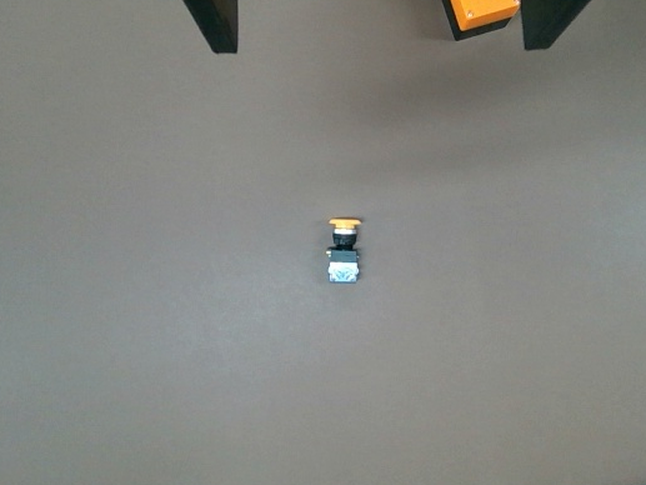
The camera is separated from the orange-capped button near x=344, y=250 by 58.7 cm.
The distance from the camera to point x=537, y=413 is 60.0 cm.
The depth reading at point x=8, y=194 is 62.9 cm.
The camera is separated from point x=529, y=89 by 60.3 cm.
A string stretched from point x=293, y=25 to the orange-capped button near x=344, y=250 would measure 30.0 cm.
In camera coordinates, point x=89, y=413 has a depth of 62.2 cm.
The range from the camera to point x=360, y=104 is 61.3 cm.
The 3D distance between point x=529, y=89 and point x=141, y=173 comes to 51.0 cm.
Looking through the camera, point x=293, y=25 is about 61.7 cm away.
